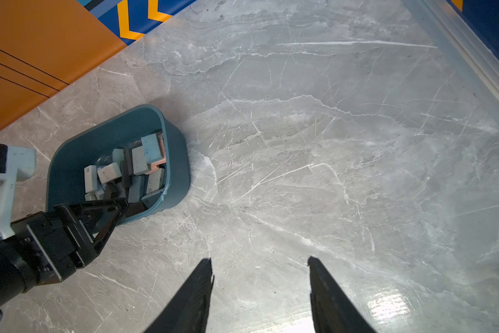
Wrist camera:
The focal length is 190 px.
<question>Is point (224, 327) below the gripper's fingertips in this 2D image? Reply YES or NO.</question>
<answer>YES</answer>
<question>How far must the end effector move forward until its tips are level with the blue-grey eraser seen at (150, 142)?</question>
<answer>9.1 in</answer>
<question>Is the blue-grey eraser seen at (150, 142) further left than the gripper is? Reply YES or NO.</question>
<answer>YES</answer>
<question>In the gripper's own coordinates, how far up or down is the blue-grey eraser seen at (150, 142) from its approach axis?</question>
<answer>1.0 in down</answer>
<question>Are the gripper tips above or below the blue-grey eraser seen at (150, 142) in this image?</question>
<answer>below</answer>
